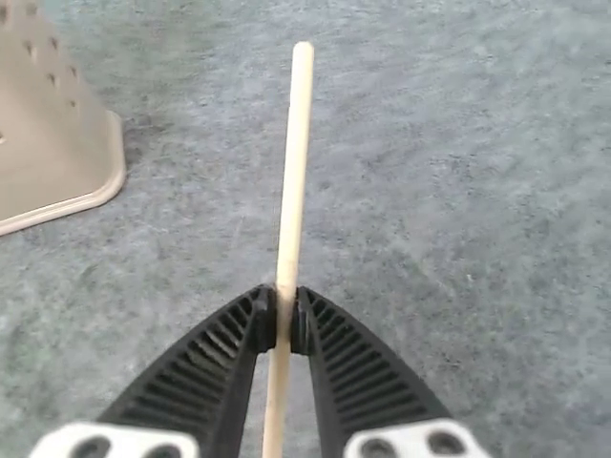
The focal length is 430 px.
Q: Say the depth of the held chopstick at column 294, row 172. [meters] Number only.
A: 0.133
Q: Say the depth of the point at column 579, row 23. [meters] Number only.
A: 0.267
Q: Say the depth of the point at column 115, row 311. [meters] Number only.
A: 0.202
